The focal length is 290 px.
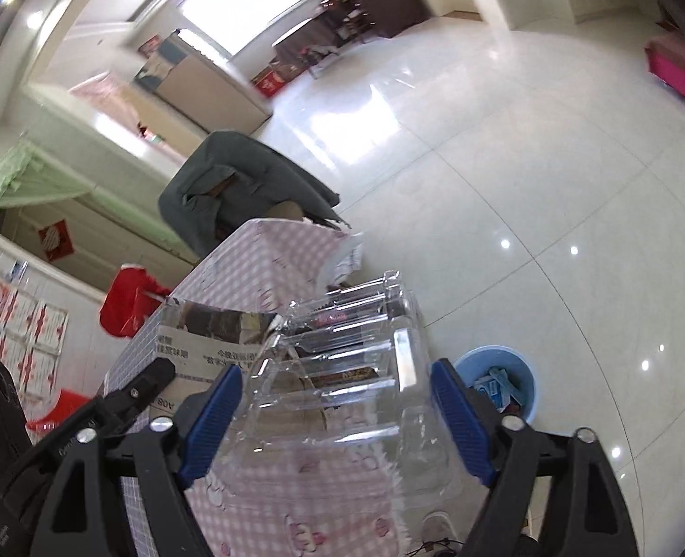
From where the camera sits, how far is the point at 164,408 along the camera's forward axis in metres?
0.151

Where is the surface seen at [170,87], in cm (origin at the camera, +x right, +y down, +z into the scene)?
(-199.3, -228.4, 237.2)

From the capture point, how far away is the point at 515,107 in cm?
112.3

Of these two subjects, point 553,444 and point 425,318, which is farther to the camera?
point 425,318

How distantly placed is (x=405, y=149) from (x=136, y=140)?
2.095m

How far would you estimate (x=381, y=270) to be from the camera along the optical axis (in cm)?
121.8

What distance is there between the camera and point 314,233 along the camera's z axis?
0.572 m

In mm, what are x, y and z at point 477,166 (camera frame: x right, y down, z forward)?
(616, -514, 1134)

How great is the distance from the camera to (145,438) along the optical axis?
0.059m

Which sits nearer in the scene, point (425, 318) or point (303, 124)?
point (425, 318)

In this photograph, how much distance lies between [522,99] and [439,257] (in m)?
1.097

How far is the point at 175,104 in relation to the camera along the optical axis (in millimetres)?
2556

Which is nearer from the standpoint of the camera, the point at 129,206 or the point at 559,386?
the point at 559,386

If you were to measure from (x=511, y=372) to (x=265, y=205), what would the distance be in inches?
41.89

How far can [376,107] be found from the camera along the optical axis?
183.6 cm

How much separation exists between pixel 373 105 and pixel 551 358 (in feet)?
6.502

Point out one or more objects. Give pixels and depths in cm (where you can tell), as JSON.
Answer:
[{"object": "clear plastic tray", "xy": [351, 374]}, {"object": "blue bin", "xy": [526, 374], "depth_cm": 55.2}]

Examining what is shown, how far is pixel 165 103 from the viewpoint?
2485 mm
